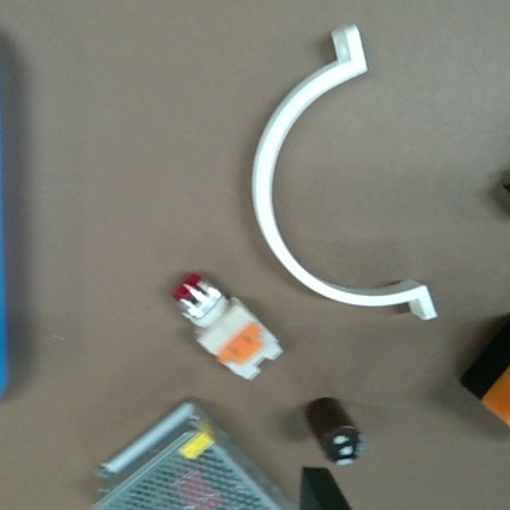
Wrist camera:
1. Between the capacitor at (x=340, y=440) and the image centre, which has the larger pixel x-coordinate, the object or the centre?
the object
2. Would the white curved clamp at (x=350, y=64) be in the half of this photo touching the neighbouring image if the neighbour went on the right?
yes
